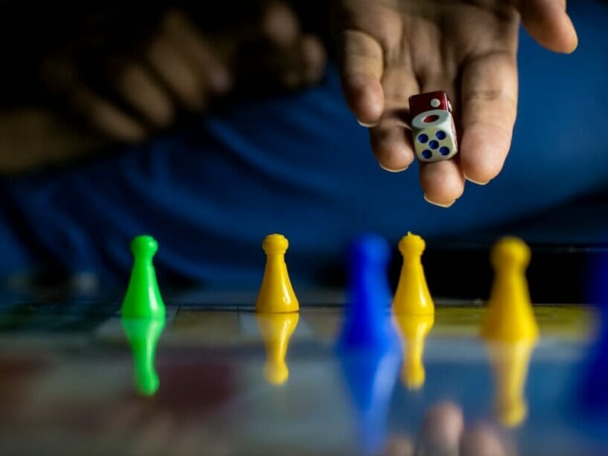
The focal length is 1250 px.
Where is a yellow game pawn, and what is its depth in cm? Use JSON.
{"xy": [510, 295], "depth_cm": 27.8}
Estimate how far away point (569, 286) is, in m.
0.363
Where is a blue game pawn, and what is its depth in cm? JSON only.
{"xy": [368, 299], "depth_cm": 27.8}
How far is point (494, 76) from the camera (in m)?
0.339
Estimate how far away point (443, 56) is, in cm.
36.5
